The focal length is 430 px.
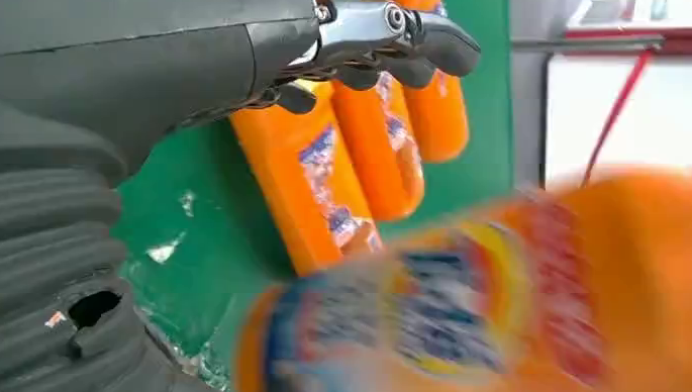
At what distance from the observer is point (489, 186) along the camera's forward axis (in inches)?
32.96

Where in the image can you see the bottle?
(517,307)

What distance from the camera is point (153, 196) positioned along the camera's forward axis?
0.910 feet

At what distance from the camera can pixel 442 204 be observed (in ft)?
2.24

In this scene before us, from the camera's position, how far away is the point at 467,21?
2.092ft
